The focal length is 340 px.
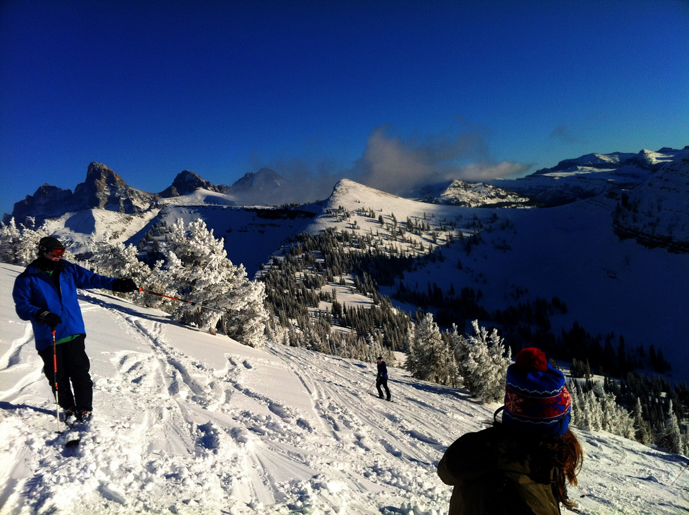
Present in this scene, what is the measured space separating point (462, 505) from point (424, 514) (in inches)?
151

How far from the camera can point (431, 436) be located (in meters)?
10.8

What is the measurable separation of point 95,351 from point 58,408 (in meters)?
5.04

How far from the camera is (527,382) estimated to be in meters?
2.38

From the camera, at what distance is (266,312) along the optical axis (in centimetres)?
2270

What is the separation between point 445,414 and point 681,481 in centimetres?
953

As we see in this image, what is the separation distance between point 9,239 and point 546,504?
55440 millimetres

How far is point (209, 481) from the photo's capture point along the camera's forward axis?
4746mm

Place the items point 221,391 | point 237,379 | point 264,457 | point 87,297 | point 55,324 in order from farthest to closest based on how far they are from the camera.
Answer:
1. point 87,297
2. point 237,379
3. point 221,391
4. point 264,457
5. point 55,324

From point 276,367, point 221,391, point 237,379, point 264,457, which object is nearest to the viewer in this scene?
point 264,457

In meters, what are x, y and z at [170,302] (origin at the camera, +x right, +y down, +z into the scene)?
(-13.87, 3.60, 27.50)

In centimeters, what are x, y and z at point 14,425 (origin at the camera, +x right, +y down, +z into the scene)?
(-478, 243, 499)

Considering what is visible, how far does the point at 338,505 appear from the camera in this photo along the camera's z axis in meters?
4.94

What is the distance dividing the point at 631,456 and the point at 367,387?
12.3 meters

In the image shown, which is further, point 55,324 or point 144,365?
point 144,365

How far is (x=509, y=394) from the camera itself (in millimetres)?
2406

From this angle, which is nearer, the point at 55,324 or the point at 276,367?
the point at 55,324

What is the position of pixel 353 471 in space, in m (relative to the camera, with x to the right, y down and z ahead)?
(0.17, 3.91, 6.30)

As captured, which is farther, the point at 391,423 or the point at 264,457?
the point at 391,423

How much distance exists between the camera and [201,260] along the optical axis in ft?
71.8

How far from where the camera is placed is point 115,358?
376 inches

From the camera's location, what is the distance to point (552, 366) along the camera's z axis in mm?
2689

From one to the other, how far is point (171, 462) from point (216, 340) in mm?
13574
